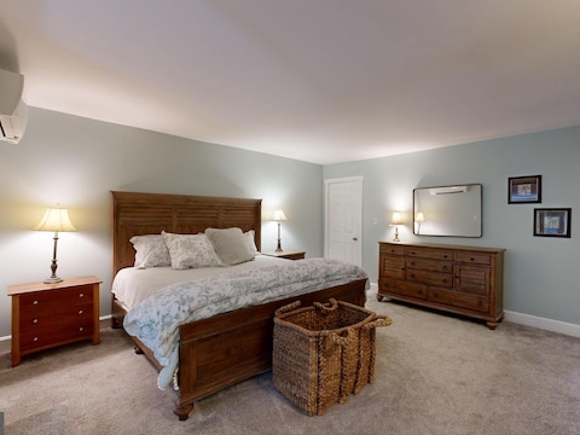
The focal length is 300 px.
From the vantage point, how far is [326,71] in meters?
2.17

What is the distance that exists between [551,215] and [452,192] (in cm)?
117

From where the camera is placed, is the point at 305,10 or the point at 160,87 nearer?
the point at 305,10

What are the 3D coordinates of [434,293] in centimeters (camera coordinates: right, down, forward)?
(192, 99, 381)

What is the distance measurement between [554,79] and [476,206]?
206 centimetres

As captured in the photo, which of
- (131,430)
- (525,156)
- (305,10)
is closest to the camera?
(305,10)

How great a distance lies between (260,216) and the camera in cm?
485

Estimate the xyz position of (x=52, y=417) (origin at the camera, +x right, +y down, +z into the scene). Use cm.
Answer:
(-149, 127, 209)

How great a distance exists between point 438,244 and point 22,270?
4784mm

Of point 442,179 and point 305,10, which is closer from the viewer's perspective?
point 305,10

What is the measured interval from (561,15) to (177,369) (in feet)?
9.70

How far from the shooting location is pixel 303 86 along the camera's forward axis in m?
2.44

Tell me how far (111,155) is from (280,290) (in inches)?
102

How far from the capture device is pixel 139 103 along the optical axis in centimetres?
298

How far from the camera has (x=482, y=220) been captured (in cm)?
380

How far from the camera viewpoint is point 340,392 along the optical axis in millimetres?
2077

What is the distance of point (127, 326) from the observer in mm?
2377

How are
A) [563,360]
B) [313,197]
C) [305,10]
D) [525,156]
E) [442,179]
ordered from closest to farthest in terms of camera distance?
1. [305,10]
2. [563,360]
3. [525,156]
4. [442,179]
5. [313,197]

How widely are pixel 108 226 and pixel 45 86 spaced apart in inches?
59.6

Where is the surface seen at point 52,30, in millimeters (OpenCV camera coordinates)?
(-1347, -1075, 1898)

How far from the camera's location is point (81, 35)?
192 centimetres

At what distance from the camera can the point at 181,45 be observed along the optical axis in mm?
1955

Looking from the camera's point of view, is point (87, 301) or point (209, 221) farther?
point (209, 221)
